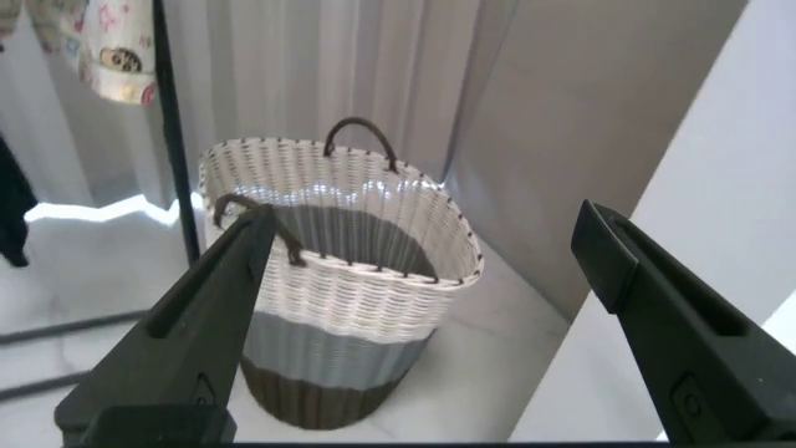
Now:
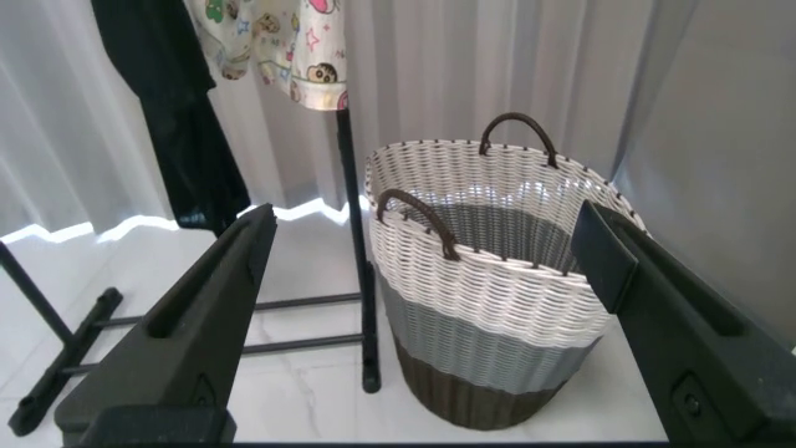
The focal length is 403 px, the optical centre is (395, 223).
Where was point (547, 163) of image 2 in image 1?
[389, 168]
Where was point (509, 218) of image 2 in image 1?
[353, 219]
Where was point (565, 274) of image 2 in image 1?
[405, 275]
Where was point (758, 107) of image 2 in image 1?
[547, 127]
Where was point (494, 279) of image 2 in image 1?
[340, 283]
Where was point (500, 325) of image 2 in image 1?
[348, 327]
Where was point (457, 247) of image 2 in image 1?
[303, 253]
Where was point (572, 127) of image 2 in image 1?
[409, 132]
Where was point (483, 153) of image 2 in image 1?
[327, 155]
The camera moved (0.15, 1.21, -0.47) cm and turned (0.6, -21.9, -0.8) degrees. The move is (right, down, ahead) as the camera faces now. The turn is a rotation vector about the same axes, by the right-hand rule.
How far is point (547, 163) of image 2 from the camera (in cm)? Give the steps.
In image 1: (389, 168)
Lens distortion: small
Corrected for the turn = (389, 168) rotated by (-0.6, 21.9, 0.8) degrees = (551, 170)
Disparity in y = 170 - 163 = 7 px, too small to triangulate
Estimated depth ≈ 73.7 cm
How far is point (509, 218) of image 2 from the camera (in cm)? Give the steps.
In image 1: (353, 219)
Lens distortion: small
Corrected for the turn = (353, 219) rotated by (-0.6, 21.9, 0.8) degrees = (510, 224)
Disparity in y = 224 - 218 = 6 px, too small to triangulate
Estimated depth ≈ 83.8 cm
